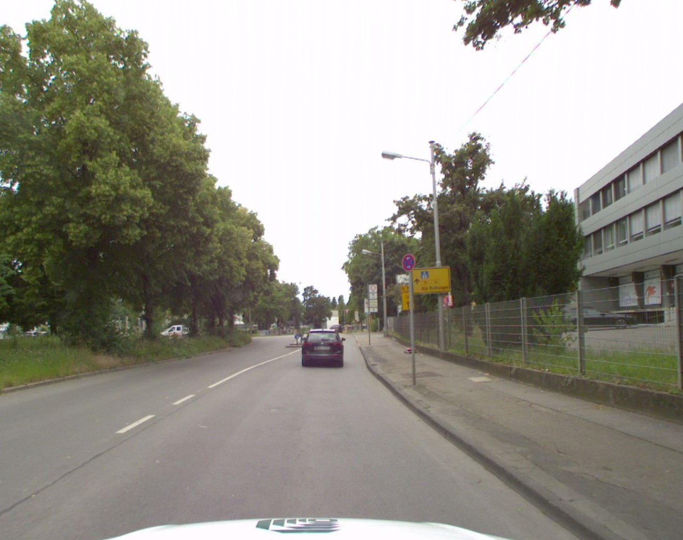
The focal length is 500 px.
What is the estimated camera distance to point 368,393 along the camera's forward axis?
12.1 m

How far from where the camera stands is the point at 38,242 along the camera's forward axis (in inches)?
700

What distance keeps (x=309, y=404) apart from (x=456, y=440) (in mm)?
4141

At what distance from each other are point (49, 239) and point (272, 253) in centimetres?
3087

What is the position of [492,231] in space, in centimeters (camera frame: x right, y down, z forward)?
(433, -104, 1550)

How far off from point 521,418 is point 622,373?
210 centimetres

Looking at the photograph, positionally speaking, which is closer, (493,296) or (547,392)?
(547,392)

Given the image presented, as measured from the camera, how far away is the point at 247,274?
42.6 m

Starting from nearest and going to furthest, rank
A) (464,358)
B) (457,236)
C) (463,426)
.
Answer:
(463,426) → (464,358) → (457,236)

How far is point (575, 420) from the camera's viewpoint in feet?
23.7

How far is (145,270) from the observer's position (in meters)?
26.0

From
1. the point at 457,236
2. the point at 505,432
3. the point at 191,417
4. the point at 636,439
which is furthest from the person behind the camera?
the point at 457,236

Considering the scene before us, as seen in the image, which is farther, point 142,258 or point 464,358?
point 142,258

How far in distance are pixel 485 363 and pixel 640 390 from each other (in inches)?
264

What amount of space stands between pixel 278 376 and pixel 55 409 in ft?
27.1

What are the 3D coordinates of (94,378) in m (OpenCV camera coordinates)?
(-8.37, 3.57, 15.80)

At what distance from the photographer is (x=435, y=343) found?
73.4 ft

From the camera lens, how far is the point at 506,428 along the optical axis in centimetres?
692

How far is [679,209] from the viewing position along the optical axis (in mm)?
32746

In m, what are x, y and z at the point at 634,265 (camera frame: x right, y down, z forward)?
(21.74, -0.08, 40.47)

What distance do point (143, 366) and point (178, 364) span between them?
159 cm

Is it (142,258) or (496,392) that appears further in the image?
(142,258)

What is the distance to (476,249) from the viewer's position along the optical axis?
1635 centimetres
